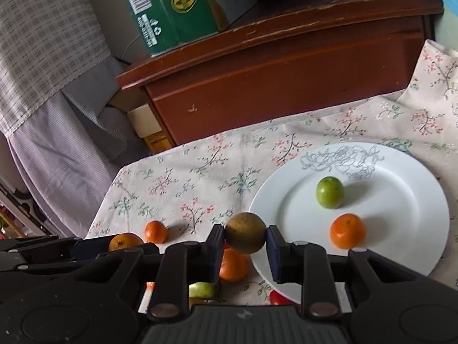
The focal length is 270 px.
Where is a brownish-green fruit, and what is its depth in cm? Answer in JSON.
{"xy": [246, 233], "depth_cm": 13.7}
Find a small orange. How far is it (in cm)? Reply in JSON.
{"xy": [347, 230], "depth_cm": 21.4}
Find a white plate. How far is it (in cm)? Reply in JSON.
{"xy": [414, 178], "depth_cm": 24.6}
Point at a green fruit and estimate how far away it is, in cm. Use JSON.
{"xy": [329, 191], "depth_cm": 25.3}
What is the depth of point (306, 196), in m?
0.29
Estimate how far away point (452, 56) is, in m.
0.24
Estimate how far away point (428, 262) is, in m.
0.17
